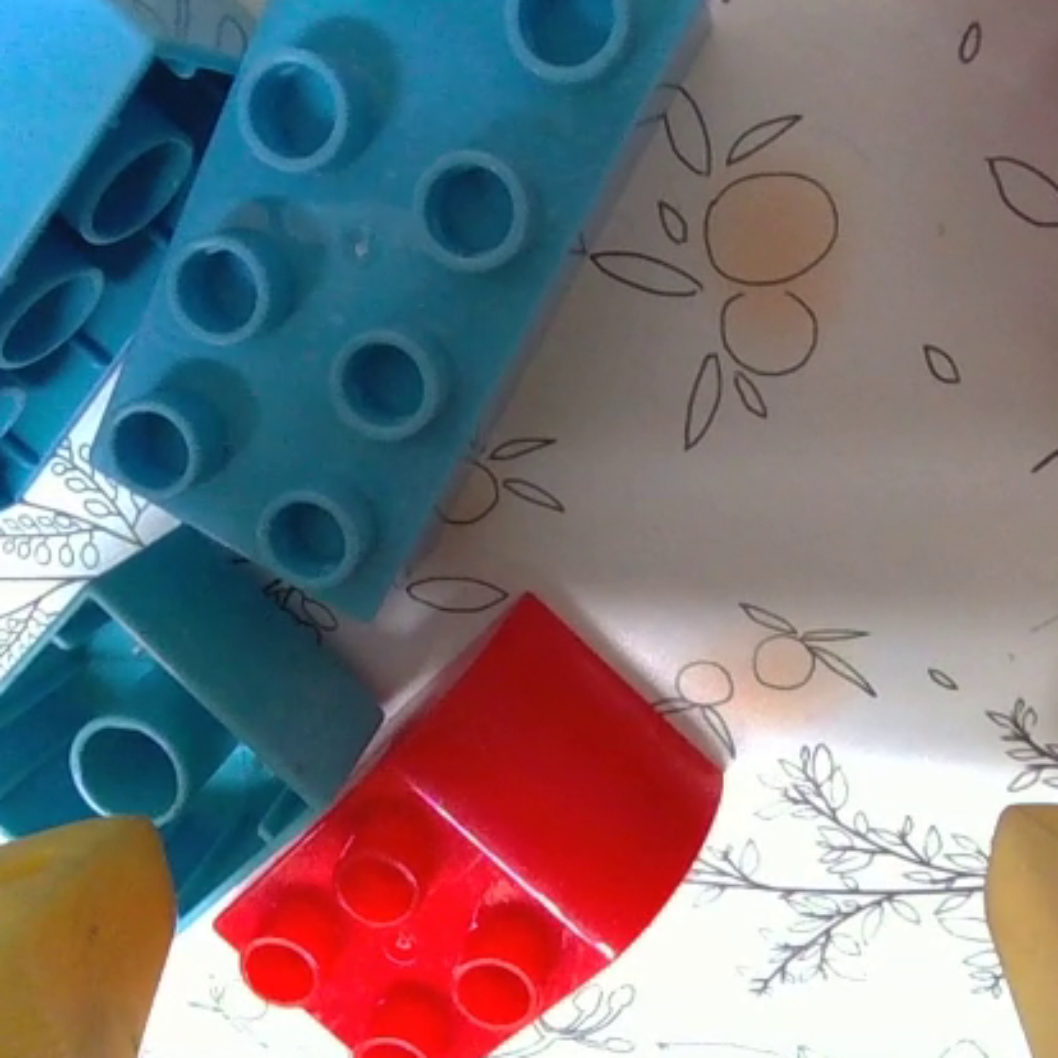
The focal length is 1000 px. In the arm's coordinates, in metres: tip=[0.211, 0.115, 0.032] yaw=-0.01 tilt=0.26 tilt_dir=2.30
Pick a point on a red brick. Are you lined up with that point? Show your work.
Red brick: at (471, 875)
Spot straight below the gripper: (594, 802)
Error right in the image ≈ -0.012 m
Error up in the image ≈ -0.007 m
Image right, in the arm's axes = (cos(yaw), sin(yaw)) = (cos(-0.01), sin(-0.01)) = (1.000, -0.010)
Image up, in the arm's axes = (-sin(yaw), cos(yaw)) = (0.010, 1.000)
Move = error right * image right + error up * image up = -0.012 * (1.000, -0.010) + (-0.007) * (0.010, 1.000) = (-0.012, -0.007) m
New position = tip + move = (0.211, 0.115) + (-0.012, -0.007) = (0.199, 0.108) m
Length of the move = sqrt((-0.012)^2 + (-0.007)^2) = 0.014 m
Lined up (within 0.02 m)? 0.014 < 0.02, so yes
